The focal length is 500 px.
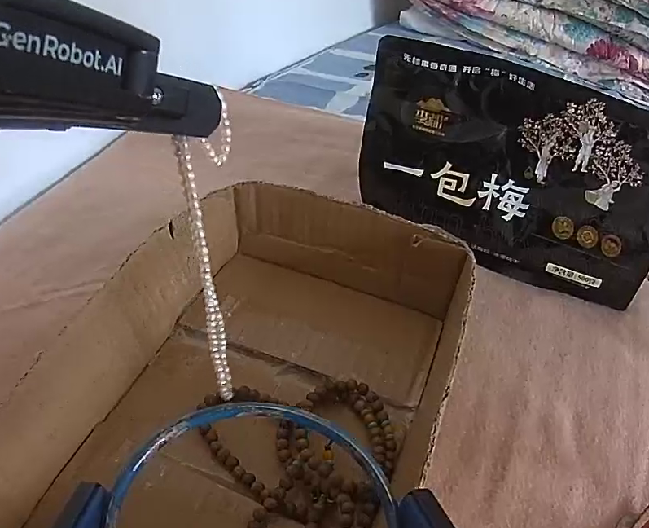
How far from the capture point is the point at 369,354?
29.6 centimetres

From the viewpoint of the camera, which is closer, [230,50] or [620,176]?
[620,176]

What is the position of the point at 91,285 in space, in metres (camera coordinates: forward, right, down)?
(0.338, -0.169, 0.012)

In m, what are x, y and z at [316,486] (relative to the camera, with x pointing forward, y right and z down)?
(0.224, -0.002, 0.106)

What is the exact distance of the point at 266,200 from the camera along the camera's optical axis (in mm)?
332

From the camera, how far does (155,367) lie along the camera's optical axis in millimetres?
280

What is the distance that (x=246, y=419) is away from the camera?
0.840ft

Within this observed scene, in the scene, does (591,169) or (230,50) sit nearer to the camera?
(591,169)

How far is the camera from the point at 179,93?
0.141 metres

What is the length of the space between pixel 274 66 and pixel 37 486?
725 mm

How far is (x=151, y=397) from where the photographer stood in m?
0.264

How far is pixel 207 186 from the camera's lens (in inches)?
17.52

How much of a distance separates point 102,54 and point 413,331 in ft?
0.877

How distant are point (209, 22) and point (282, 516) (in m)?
0.602

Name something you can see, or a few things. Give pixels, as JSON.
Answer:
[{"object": "pearl necklace", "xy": [203, 248]}, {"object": "blue bangle", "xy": [116, 511]}, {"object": "cardboard box", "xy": [449, 314]}]

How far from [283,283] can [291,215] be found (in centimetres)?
4.7

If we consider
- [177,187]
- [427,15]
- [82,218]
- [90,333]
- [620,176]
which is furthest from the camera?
[427,15]

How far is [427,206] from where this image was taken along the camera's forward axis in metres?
0.376
